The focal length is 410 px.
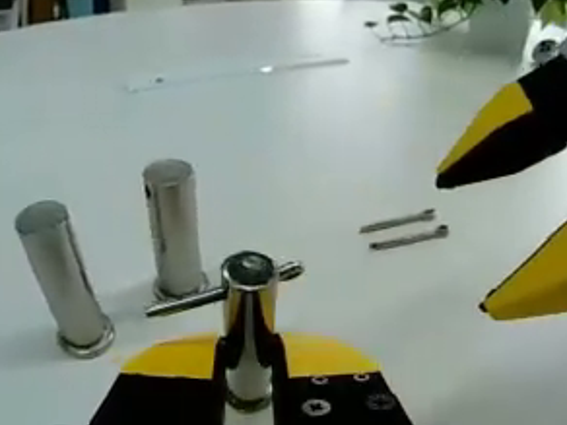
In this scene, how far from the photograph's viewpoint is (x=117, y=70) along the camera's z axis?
1.490ft

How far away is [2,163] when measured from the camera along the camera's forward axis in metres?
0.26

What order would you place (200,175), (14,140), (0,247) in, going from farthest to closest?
(14,140) > (200,175) > (0,247)

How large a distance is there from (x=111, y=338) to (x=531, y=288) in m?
0.15

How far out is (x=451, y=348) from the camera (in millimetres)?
166

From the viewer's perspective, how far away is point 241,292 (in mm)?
95

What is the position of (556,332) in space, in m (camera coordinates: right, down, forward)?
(0.137, 0.065, 0.168)

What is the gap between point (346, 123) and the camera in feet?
1.16

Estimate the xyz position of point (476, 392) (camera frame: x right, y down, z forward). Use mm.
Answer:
(80, 76, 146)

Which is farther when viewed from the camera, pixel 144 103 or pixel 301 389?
pixel 144 103

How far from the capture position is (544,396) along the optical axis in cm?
14.0

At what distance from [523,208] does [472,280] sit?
9.6 centimetres

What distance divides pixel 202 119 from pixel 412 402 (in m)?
0.28

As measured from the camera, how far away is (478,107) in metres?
0.42

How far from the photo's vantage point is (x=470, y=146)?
13.8cm

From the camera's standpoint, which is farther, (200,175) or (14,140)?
(14,140)

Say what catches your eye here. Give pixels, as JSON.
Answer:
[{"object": "thin cotter pin", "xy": [210, 295]}]

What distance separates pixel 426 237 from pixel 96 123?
28.1 cm
